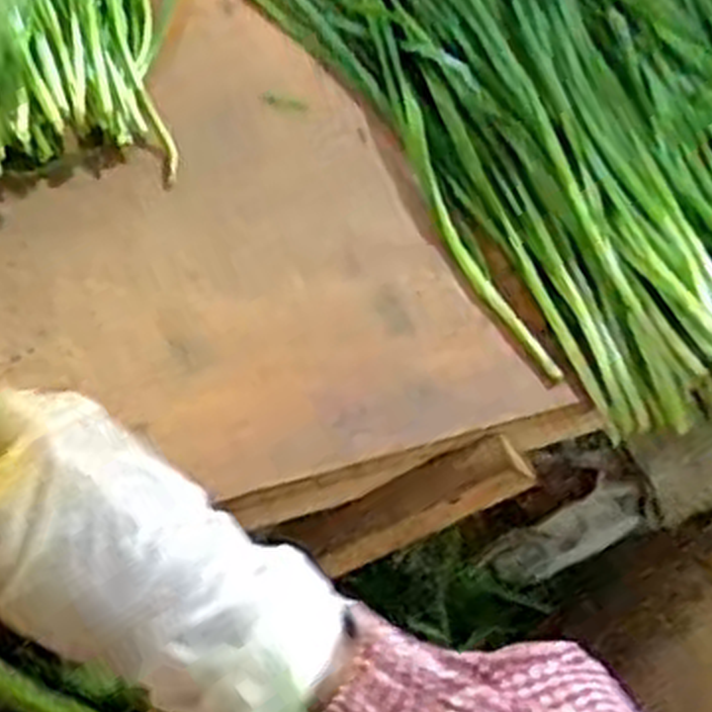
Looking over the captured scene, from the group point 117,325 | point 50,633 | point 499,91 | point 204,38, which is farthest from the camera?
point 204,38

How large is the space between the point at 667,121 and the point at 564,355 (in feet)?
0.42

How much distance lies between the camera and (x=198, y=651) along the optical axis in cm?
26.8

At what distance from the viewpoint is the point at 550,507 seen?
0.85 meters

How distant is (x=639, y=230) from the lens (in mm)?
491

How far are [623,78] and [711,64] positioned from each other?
0.05 meters

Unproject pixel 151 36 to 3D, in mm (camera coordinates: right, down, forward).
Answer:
(-111, -172, 594)

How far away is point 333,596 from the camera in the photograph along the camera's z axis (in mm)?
308

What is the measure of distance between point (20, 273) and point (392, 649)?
0.943ft

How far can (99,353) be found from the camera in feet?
1.56

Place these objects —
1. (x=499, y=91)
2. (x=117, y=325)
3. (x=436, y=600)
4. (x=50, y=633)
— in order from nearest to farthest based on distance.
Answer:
(x=50, y=633)
(x=117, y=325)
(x=499, y=91)
(x=436, y=600)

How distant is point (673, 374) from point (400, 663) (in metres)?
0.23

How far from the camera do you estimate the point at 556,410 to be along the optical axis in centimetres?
48.0

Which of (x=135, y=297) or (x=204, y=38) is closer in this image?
(x=135, y=297)

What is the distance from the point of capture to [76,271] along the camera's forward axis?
1.640ft

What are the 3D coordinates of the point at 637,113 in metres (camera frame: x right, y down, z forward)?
(0.133, -0.115, 0.536)

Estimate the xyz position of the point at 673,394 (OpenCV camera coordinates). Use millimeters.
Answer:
(131, 16, 468)

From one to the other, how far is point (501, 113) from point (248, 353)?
17.5 centimetres

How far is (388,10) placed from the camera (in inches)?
23.60

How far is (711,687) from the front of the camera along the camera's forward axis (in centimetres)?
51.2

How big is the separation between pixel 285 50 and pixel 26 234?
0.607ft

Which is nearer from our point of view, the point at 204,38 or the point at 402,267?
the point at 402,267

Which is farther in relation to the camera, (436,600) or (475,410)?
(436,600)
